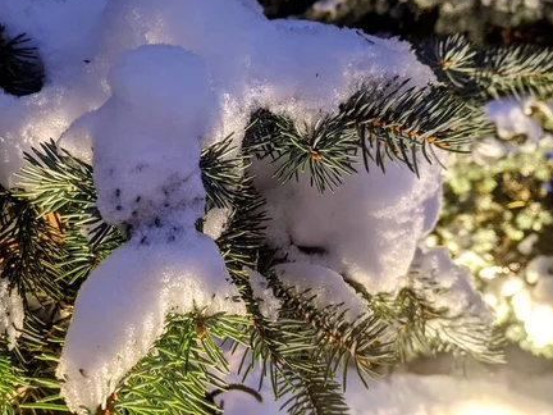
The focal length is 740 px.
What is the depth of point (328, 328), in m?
0.500
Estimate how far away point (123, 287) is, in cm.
38.3
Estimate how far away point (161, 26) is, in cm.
47.0
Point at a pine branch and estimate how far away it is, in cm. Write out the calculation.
Location: (366, 132)
Edge pixels: (251, 153), (481, 112)
Size in pixels = sqrt((481 - 251)**2 + (153 - 112)**2) = 234 px
Physical size ~ 15.0 cm
Depth = focal length * physical size / size in pixels = 740 * 15.0 / 234 = 47.4 cm
